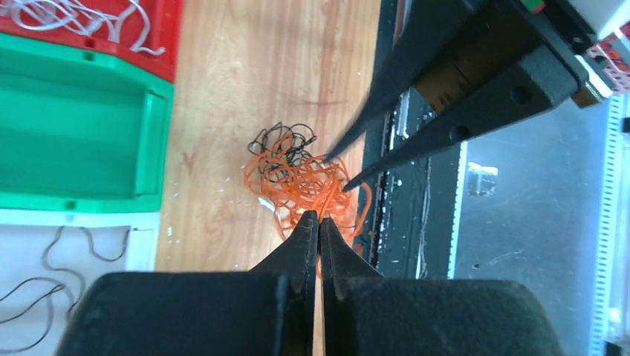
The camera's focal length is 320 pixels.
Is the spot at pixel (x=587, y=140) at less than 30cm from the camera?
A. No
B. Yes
A
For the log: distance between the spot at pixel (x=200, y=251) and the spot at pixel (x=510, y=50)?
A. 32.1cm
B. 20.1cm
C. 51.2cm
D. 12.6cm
A
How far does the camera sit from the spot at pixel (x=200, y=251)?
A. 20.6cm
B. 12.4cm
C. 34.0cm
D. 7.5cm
C
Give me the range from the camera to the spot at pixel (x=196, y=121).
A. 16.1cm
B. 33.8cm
B
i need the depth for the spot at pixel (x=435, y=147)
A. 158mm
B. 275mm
A
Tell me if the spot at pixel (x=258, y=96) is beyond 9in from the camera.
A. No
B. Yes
B
